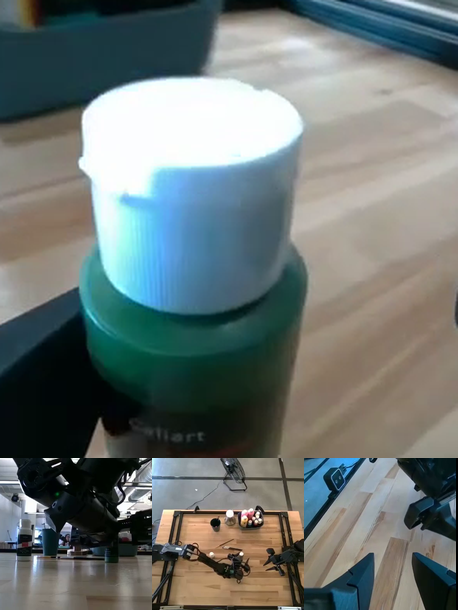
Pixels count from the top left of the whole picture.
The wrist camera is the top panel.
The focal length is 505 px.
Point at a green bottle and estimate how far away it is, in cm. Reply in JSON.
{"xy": [195, 320], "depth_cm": 6.7}
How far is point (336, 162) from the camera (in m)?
0.278
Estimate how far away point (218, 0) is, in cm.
33.2
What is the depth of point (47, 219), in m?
0.215
